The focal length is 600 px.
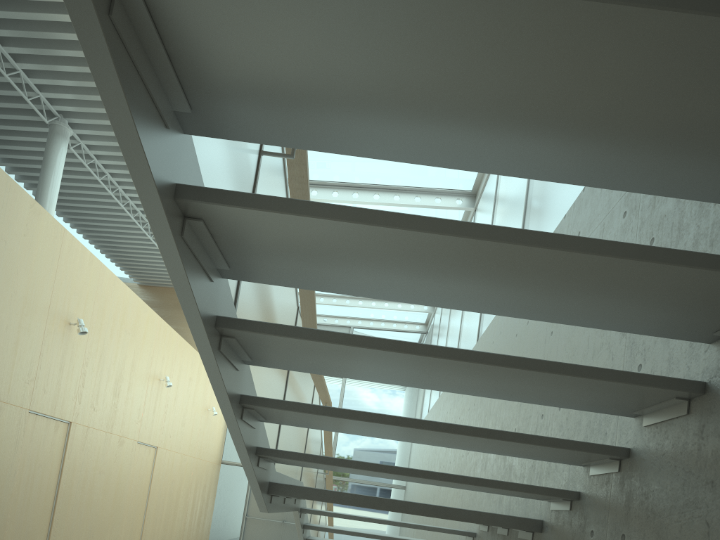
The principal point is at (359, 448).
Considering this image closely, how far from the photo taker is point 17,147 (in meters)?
7.29

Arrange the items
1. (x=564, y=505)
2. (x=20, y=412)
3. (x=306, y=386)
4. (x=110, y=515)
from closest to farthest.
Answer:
(x=564, y=505) < (x=306, y=386) < (x=20, y=412) < (x=110, y=515)

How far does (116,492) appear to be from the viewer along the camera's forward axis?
9.00m

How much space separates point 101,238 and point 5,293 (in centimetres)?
485

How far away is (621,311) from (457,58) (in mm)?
894

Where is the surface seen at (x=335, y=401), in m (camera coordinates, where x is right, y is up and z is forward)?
(-0.62, 1.20, 15.29)

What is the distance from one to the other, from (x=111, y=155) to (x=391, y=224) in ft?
24.3

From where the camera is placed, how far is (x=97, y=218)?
925cm

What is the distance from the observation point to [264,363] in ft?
7.42

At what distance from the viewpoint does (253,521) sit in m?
15.1

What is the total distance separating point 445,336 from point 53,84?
6651 mm

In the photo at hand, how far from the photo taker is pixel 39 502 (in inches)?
274

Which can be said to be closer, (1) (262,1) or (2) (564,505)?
(1) (262,1)

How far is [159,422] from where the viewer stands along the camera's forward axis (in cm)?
1038

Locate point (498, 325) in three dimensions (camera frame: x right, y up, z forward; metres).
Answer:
(1.25, 1.12, 5.41)

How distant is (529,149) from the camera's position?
127cm

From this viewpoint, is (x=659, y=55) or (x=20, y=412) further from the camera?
(x=20, y=412)

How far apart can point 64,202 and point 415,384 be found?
865cm

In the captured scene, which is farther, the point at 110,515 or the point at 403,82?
the point at 110,515

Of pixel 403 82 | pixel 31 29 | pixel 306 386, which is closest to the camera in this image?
pixel 403 82

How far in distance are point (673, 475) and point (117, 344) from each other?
794 centimetres

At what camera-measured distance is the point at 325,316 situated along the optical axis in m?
15.5

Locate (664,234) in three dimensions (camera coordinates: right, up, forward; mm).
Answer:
(1146, 806, 2247)
